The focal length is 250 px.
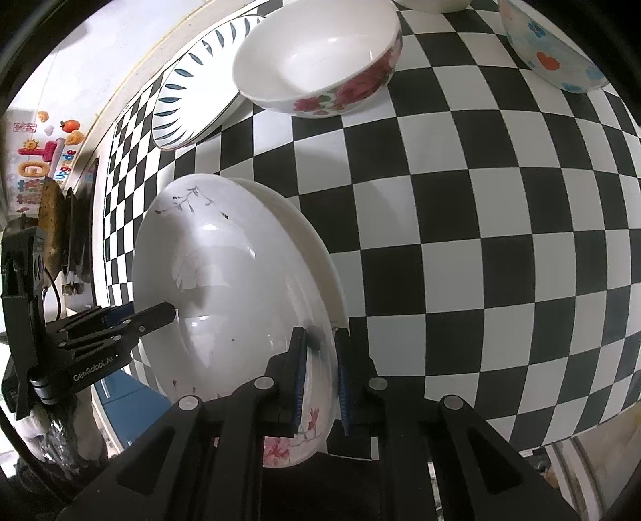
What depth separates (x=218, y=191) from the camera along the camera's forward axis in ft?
0.389

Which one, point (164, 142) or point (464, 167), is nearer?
point (464, 167)

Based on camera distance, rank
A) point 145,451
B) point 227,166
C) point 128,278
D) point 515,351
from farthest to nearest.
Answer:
point 128,278, point 227,166, point 515,351, point 145,451

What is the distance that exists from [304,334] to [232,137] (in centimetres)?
19.6

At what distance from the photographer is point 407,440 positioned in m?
0.049

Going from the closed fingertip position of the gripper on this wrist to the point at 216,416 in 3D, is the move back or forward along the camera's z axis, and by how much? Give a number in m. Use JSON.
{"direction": "back", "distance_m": 0.067}

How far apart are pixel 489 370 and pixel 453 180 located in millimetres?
132

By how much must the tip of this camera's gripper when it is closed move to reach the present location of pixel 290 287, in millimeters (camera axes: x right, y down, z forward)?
(-17, -29, 2)

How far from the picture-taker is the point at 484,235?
0.132 meters

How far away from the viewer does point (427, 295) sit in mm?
149

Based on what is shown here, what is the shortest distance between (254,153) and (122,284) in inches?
12.61

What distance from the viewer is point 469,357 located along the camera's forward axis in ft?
0.458

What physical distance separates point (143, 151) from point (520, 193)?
444 mm

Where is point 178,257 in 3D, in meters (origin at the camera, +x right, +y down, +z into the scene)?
(-0.108, -0.012, 0.166)

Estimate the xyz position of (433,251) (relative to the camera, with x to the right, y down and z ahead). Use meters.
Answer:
(0.072, -0.014, 0.146)

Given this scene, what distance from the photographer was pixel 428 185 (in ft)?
0.468

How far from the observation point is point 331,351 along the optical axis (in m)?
0.098

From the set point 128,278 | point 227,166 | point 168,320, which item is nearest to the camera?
point 168,320

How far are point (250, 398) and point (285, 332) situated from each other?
0.244ft

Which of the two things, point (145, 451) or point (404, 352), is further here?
point (404, 352)

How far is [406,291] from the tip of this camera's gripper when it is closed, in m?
0.065

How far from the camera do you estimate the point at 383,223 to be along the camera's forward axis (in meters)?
0.157

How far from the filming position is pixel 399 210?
0.498ft

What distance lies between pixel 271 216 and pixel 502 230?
0.140 metres

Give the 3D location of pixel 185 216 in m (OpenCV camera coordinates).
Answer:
(-0.091, -0.038, 0.146)

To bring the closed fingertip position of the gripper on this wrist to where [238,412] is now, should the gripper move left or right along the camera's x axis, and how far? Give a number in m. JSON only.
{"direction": "left", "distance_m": 0.025}

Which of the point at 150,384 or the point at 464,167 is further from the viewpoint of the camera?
the point at 150,384
